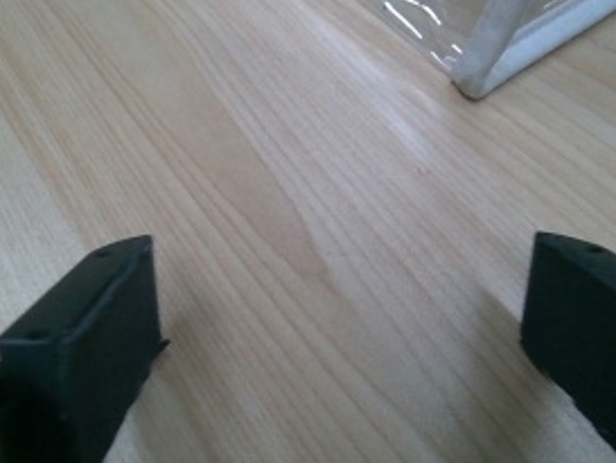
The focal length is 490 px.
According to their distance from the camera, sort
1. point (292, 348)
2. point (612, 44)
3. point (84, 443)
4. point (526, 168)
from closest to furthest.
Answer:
1. point (84, 443)
2. point (292, 348)
3. point (526, 168)
4. point (612, 44)

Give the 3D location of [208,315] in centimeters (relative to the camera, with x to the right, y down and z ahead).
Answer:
(-2.1, 1.7, 10.3)

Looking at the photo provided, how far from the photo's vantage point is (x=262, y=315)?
103 mm

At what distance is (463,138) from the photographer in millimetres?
127

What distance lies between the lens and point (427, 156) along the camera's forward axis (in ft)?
0.407

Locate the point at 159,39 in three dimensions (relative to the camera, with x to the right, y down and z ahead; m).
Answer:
(-0.044, -0.057, 0.143)

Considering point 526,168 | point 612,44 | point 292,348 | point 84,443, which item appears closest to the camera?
point 84,443

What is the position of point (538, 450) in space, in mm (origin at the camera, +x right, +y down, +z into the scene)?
(43, 40, 91)

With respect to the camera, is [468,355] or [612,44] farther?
[612,44]

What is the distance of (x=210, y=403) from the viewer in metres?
0.094

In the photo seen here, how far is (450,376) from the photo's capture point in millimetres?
98

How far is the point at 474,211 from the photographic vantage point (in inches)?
4.58

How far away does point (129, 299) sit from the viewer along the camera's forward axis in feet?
0.245

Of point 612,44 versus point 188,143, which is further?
point 612,44

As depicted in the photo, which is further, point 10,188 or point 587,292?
point 10,188

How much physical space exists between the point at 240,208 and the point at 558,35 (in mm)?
110

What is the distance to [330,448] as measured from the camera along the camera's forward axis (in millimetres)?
91

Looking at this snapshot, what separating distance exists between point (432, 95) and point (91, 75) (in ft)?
0.311

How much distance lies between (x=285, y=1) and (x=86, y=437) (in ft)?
0.446

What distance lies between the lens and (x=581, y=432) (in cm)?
9.3

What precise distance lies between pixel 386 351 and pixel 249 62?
89mm

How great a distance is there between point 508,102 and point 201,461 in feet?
0.380

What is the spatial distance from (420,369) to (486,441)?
1.7cm
